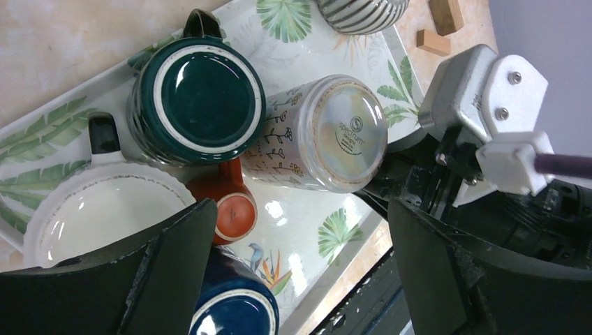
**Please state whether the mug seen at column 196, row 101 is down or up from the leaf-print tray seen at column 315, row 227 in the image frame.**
up

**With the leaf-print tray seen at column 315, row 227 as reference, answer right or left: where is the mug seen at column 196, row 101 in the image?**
left

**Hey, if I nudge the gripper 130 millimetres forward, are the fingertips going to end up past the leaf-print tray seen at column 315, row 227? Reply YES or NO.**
YES.

